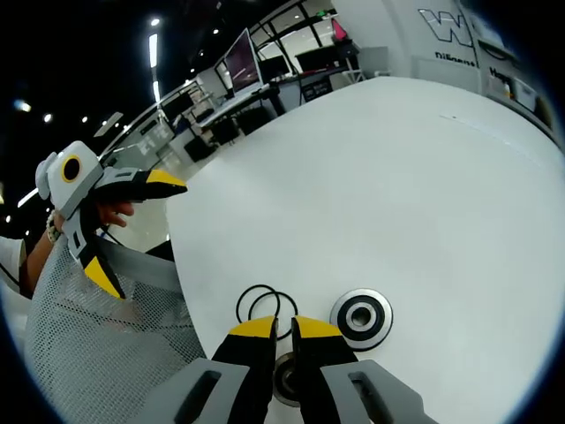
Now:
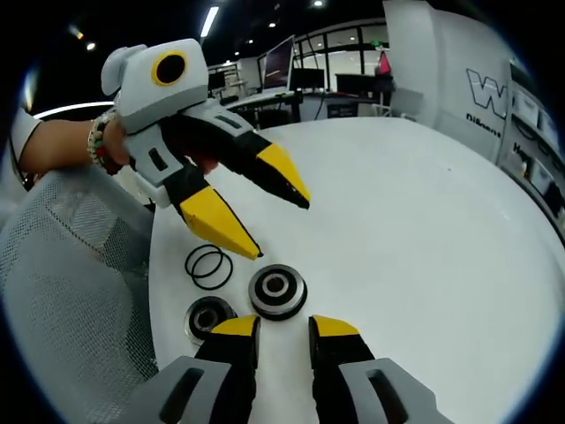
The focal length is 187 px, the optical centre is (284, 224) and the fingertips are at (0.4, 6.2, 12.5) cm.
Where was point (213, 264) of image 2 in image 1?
[273, 308]
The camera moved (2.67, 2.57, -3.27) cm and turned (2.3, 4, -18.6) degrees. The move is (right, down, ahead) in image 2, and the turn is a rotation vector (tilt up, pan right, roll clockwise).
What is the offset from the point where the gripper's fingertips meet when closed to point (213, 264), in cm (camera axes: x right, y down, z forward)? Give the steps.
In image 1: (273, 308)
Lens distortion: small
Without the rotation = (273, 308) rotated by (-2.3, -4, 18.6) degrees = (231, 308)
Parallax in y = 308 - 264 = 44 px
Pixels from centre = 308 - 224 = 84 px
Depth = (focal length × move down - pixels from centre × move ahead) / parallax = (187 × 2.57 - 84 × (-3.27)) / 44 = (480.59 - (-274.68)) / 44 = 755.27 / 44 = 17.2 cm
Right of the camera ≈ -7.0 cm
Down from the camera ≈ 3.9 cm
From the fingertips = (right, down, depth) - fingertips = (-7.0, 3.9, 17.2) - (0.4, 6.2, 12.5) = (-7.4, -2.3, 4.7) cm
Between the fingers? no
